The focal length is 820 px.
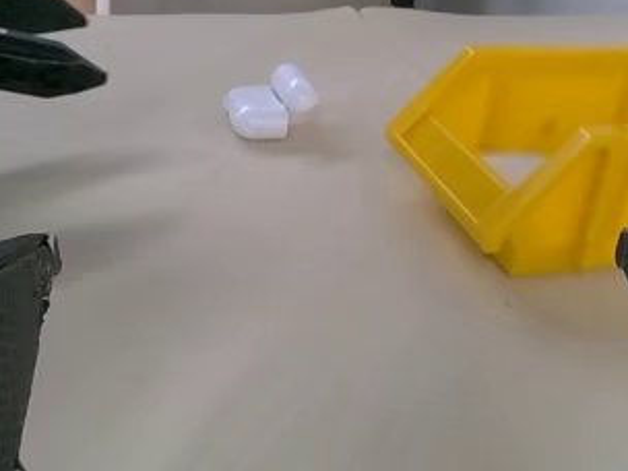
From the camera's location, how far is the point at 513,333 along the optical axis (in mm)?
362

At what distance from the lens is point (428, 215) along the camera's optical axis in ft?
1.476

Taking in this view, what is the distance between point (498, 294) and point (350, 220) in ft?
0.296

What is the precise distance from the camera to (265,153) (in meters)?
0.497

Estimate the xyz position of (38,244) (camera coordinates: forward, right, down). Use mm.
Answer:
(101, -34, 1)

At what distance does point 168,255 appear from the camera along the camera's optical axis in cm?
38.6

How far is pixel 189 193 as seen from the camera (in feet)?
1.441

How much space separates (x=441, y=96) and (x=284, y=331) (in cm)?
18.5

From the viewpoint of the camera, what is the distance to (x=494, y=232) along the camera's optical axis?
1.229ft

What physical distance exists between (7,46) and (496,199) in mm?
243

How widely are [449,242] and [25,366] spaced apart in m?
0.349

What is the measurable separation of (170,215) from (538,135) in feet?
0.758

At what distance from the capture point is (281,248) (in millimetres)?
404

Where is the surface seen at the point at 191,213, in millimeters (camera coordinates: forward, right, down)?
(422, -64, -12)

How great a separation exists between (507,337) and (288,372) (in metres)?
0.102

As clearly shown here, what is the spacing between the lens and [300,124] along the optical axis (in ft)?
1.772

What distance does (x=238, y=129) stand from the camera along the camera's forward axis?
0.507 m

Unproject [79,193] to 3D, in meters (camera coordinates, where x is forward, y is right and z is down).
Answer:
(0.425, -0.123, -0.023)
